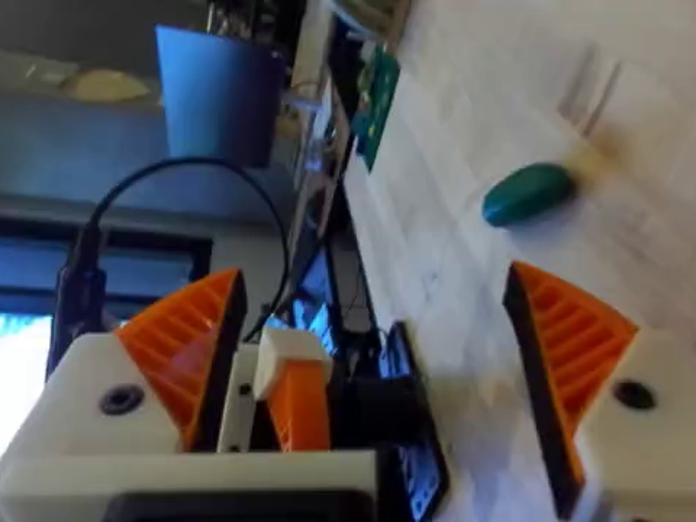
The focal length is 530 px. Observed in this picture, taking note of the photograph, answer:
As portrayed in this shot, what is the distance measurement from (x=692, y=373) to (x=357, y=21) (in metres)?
0.66

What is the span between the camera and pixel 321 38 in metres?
2.10

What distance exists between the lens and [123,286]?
10.997ft

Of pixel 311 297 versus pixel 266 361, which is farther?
pixel 311 297

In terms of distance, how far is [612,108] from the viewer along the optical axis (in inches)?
12.06

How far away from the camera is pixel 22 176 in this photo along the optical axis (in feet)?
10.86

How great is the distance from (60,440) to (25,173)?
12.308 ft

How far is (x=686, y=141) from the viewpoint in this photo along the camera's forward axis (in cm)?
25.4

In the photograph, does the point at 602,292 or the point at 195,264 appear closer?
the point at 602,292

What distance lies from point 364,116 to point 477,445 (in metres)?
0.59

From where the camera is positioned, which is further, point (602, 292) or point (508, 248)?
point (508, 248)

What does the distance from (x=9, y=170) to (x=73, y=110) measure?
62.4 centimetres

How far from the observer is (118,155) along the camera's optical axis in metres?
3.29

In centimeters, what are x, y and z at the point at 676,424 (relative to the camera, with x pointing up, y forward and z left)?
(-4.6, 14.6, -9.2)

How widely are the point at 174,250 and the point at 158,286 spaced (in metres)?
0.33

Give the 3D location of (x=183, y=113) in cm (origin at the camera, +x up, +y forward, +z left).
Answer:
(48.3, 175.5, 53.7)

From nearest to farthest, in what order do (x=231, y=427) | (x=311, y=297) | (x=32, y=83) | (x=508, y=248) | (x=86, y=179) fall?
(x=231, y=427), (x=508, y=248), (x=311, y=297), (x=32, y=83), (x=86, y=179)

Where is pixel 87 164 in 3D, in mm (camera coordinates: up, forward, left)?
(592, 3305, 1589)

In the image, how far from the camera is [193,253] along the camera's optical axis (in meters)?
3.65

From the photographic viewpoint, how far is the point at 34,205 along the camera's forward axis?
344.4 cm

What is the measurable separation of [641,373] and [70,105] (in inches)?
134.01

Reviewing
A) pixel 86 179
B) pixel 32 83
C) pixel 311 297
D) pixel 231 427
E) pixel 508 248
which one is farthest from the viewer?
pixel 86 179

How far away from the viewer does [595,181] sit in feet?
1.03
